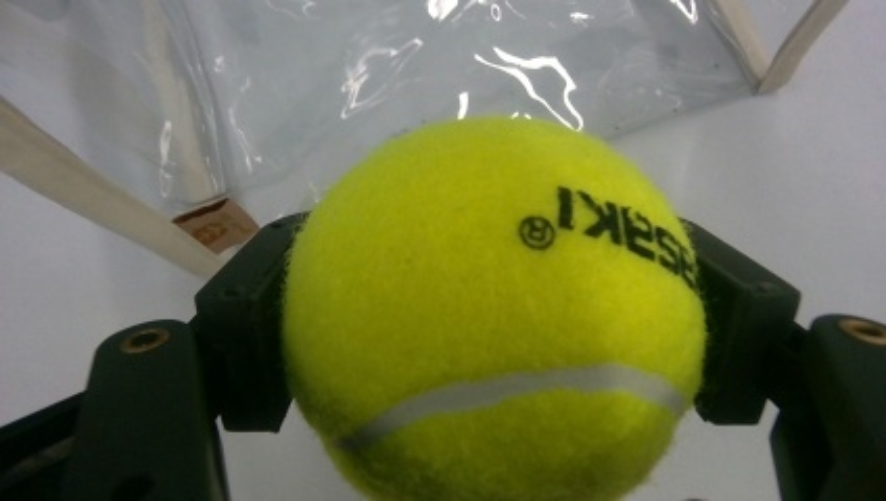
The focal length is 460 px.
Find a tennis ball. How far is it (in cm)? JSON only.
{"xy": [494, 314], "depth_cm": 5.7}
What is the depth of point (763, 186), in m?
0.183
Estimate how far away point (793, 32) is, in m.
0.169
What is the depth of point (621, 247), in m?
0.062
